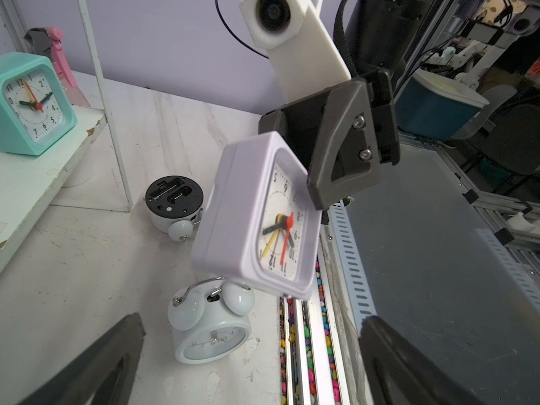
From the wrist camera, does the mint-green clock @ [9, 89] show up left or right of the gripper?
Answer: left
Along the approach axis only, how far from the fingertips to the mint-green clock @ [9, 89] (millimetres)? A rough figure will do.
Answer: 126
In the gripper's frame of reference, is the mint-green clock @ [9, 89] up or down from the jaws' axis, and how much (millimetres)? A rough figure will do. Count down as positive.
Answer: -80
